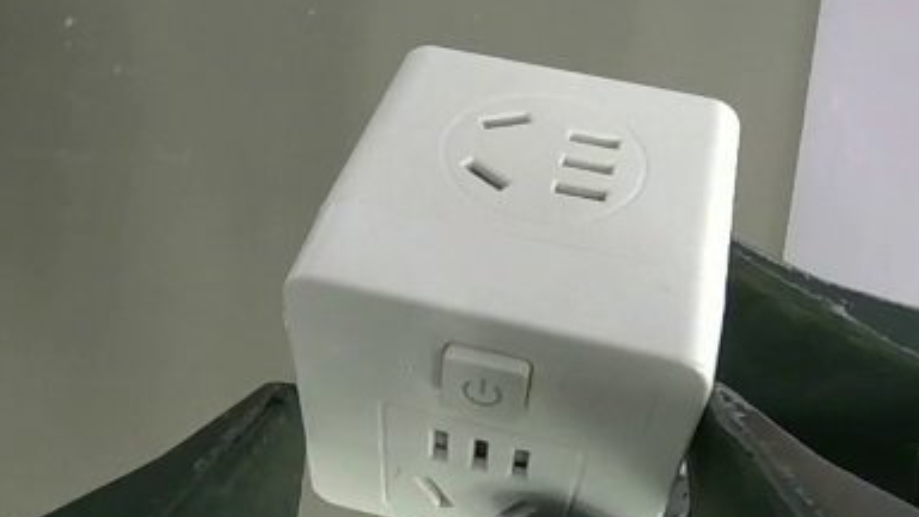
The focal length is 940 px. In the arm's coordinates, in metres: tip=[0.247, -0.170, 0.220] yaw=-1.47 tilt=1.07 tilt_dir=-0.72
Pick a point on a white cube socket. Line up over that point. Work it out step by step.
White cube socket: pixel (503, 293)
Spot straight below the gripper: (492, 404)
Offset right in the picture ~ -0.016 m
Offset up in the picture ~ 0.024 m
Picture right, in the arm's axes = (cos(yaw), sin(yaw)) = (cos(-1.47), sin(-1.47)) = (0.101, -0.995)
Picture up, in the arm's axes = (-sin(yaw), cos(yaw)) = (0.995, 0.101)
Move = offset right * picture right + offset up * picture up = -0.016 * (0.101, -0.995) + 0.024 * (0.995, 0.101) = (0.022, 0.018) m
Target = tip + move = (0.247, -0.170) + (0.022, 0.018) = (0.269, -0.152) m
Distance to move = sqrt(0.022**2 + 0.018**2) = 0.028 m
Already lined up (within 0.02 m)? 0.028 >= 0.02, so no
